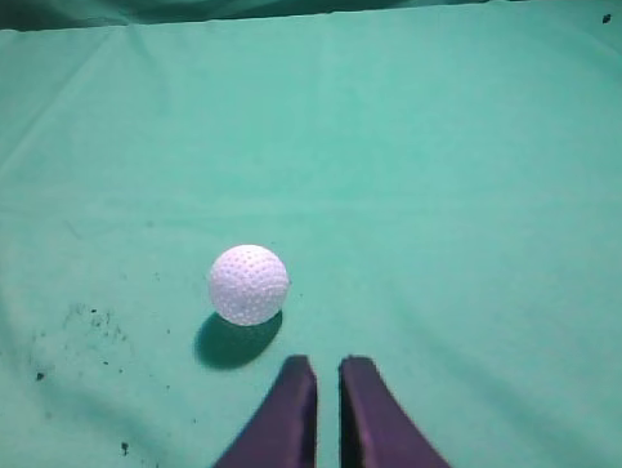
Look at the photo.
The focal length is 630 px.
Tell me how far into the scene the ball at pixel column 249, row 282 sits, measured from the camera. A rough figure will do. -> 300 mm
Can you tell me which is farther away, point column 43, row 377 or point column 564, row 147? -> point column 564, row 147
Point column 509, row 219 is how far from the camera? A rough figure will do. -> 367 mm
